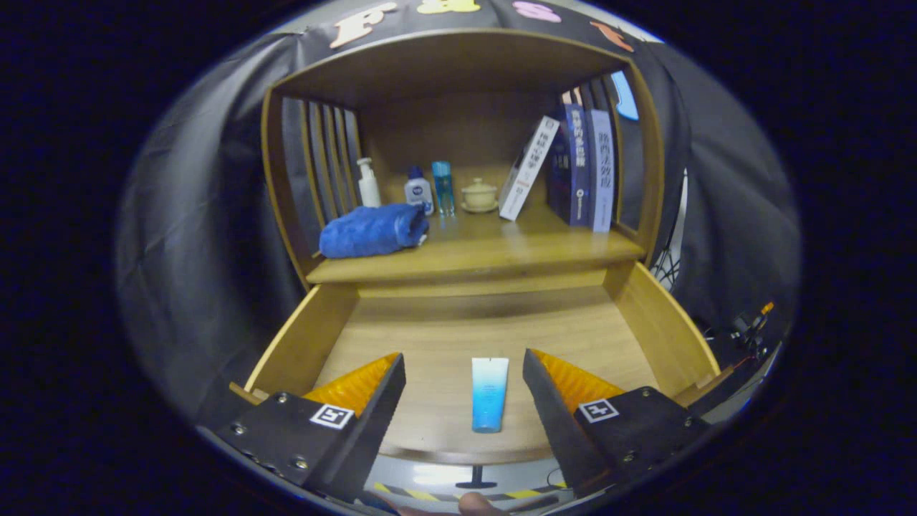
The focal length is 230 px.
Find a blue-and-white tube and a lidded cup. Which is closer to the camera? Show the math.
Blue-and-white tube: pixel (489, 394), depth ≈ 21.4 cm
Lidded cup: pixel (478, 195), depth ≈ 47.9 cm
Compare the depths: 21.4 < 47.9
Closer: blue-and-white tube
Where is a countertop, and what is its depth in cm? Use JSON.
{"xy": [501, 248], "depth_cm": 33.6}
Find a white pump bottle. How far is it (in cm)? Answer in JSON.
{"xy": [368, 183], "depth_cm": 46.0}
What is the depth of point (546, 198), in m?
0.56
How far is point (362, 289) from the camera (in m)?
0.42
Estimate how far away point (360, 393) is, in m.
0.09
